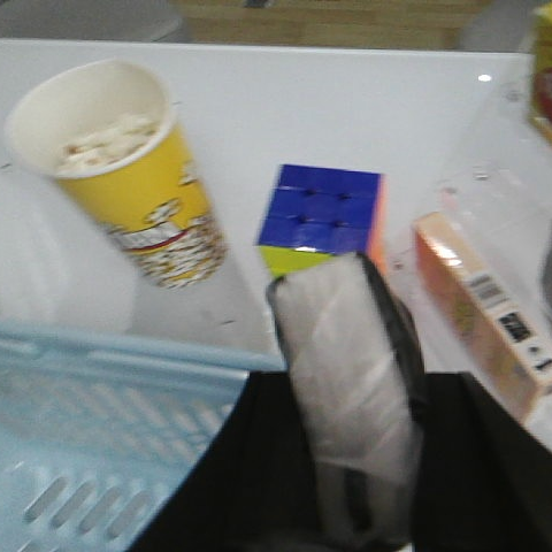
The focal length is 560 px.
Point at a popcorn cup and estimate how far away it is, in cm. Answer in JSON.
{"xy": [144, 196], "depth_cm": 40.9}
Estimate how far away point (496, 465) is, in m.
0.088
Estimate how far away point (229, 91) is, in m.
0.680
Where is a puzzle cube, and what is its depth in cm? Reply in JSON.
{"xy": [326, 212], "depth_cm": 44.9}
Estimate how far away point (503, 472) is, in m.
0.085
